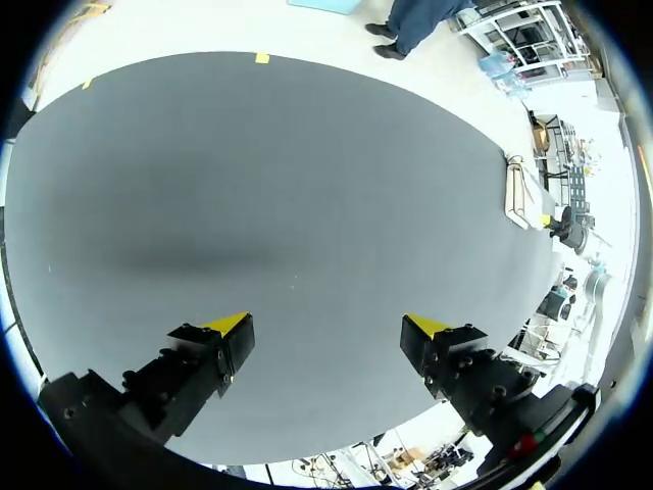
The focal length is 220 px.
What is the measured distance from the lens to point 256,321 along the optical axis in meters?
0.219

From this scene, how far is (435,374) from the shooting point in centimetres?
6.8

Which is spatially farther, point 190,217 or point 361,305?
point 361,305

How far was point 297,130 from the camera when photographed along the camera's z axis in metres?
0.207

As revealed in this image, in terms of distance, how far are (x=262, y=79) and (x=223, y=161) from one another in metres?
0.107

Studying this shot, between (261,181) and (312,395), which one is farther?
(312,395)

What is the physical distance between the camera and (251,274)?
21.1cm

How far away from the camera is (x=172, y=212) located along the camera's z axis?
6.82 inches

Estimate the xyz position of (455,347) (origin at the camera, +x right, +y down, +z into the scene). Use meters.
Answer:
(0.047, 0.039, 0.062)

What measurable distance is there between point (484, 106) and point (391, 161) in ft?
1.250

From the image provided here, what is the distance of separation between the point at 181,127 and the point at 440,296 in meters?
0.434

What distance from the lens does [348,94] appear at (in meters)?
0.220

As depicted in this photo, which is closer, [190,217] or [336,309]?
[190,217]

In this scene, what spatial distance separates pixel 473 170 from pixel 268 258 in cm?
38.8

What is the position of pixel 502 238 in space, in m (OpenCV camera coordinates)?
(0.434, -0.011, 0.402)

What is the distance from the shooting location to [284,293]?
22.6 cm

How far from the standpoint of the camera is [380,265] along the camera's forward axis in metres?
0.266

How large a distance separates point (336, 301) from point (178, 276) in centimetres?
18.1

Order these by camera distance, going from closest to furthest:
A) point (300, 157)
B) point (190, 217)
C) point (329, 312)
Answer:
point (190, 217), point (300, 157), point (329, 312)

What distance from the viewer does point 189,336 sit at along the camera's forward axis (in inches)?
2.65

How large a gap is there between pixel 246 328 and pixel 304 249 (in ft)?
0.445

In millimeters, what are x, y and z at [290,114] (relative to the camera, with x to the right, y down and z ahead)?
(-39, -137, 201)

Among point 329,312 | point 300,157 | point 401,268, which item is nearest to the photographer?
point 300,157
